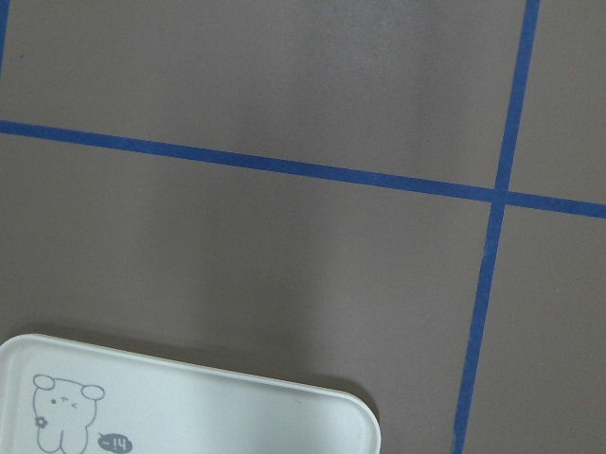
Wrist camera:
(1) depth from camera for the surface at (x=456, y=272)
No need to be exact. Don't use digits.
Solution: Three hundred thirty-one millimetres
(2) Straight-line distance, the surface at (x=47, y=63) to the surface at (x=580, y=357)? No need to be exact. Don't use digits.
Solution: Four hundred sixty-nine millimetres
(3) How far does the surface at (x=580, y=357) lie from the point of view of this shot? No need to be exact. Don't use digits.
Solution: Three hundred twenty-eight millimetres
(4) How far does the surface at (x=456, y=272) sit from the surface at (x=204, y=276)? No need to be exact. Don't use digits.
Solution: One hundred ninety-five millimetres
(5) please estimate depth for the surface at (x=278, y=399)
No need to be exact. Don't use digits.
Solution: Three hundred thirty-nine millimetres
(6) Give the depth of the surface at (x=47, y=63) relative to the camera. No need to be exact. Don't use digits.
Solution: Three hundred forty-three millimetres
